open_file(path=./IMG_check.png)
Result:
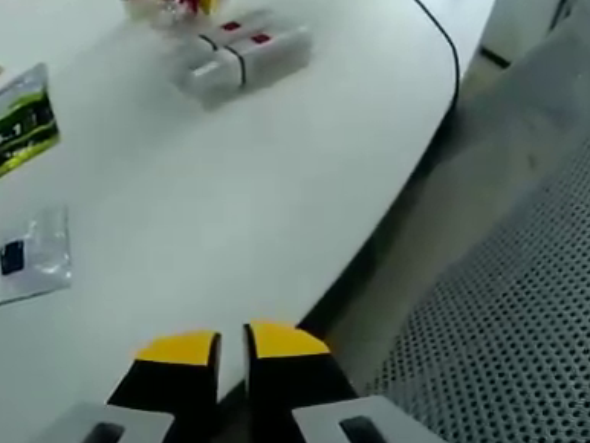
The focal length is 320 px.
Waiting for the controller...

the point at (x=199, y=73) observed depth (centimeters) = 21.9
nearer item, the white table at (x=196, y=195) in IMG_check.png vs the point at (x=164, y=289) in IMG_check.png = point at (x=164, y=289) in IMG_check.png
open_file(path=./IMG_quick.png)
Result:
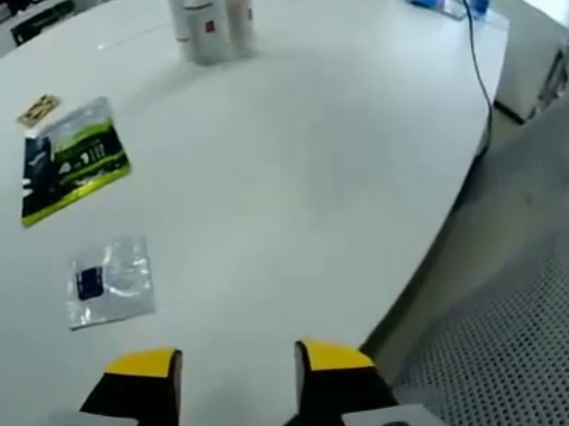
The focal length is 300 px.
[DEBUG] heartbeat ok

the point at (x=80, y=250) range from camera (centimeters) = 17.9
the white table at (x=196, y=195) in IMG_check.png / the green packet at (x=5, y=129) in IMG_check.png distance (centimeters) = 20.8
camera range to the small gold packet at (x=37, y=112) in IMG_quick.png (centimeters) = 28.8
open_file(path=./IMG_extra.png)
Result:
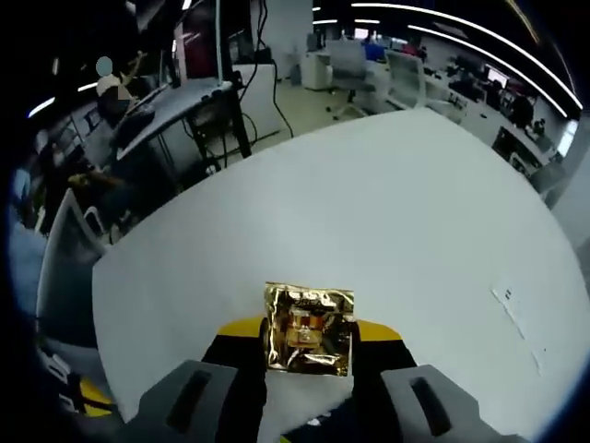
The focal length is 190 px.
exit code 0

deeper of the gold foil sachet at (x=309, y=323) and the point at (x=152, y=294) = point at (x=152, y=294)
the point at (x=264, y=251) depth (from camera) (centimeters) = 22.9
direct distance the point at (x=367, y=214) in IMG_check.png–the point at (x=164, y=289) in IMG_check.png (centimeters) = 12.4
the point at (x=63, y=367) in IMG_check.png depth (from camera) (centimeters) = 12.7
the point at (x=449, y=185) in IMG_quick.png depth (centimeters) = 23.5
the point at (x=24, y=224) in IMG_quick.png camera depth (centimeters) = 18.6
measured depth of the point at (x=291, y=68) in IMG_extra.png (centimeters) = 257.9
